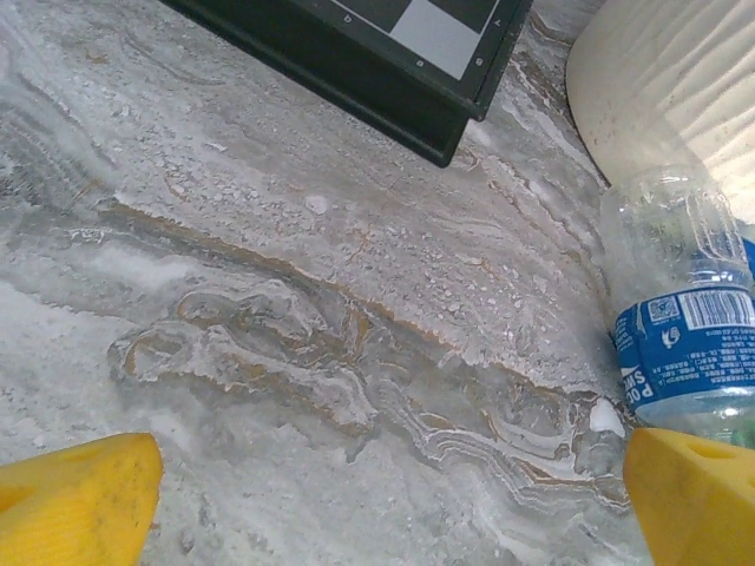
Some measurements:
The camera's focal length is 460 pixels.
Does the left side of the frame lie nearer to the blue-labelled bottle at (684, 331) than the right side does? No.
In a sideways sweep starting at the far right edge of the camera view, does the gripper line up with the blue-labelled bottle at (684, 331) before or after its current spot? Before.
